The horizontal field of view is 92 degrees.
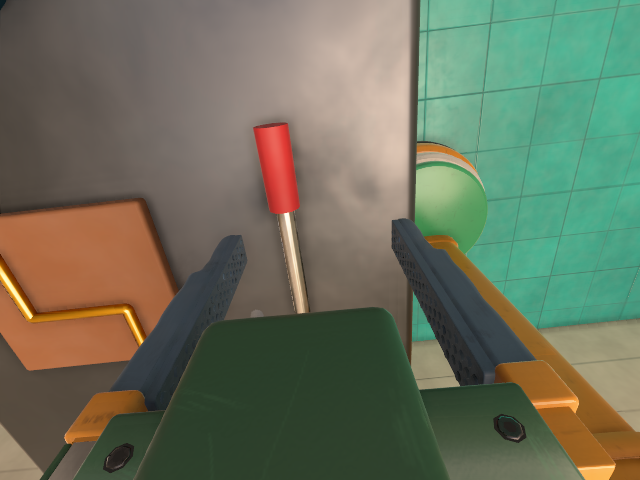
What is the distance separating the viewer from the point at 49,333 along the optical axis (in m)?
0.233

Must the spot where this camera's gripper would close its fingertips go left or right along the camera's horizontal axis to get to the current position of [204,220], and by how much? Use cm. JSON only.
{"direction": "left", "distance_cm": 7.7}

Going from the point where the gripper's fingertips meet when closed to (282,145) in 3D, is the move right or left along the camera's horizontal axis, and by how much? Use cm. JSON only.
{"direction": "left", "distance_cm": 2.0}

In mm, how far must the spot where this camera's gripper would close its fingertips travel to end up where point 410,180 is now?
80

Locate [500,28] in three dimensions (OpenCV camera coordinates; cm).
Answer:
(52.1, -61.1, 88.6)

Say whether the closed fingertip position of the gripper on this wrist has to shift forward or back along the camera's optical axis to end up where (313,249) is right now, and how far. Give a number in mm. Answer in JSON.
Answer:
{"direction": "forward", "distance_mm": 53}

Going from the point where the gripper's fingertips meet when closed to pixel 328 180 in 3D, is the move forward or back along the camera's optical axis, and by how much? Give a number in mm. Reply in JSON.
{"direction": "forward", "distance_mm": 31}

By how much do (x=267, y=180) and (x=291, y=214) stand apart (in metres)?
0.027

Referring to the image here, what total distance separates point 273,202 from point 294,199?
13 mm

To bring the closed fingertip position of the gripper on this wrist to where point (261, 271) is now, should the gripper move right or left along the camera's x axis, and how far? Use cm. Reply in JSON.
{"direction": "left", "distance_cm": 4.2}

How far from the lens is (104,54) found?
167mm

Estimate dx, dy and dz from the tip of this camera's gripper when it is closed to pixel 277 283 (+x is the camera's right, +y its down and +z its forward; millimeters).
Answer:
(-31, 33, 64)

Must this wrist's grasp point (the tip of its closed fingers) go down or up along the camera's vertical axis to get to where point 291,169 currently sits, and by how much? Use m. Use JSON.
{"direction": "up", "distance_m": 0.042}

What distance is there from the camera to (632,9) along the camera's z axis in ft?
2.873

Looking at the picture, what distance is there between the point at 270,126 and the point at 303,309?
12.9cm

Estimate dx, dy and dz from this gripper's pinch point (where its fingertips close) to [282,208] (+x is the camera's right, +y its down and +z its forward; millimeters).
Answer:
(-21, -20, 18)

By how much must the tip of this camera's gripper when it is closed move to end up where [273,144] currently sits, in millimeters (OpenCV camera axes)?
(-24, -53, 0)

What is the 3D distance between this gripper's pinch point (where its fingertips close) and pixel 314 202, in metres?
0.046

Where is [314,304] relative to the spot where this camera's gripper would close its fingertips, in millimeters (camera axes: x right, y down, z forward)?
(-3, 50, 73)

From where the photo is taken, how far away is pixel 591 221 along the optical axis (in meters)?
1.158
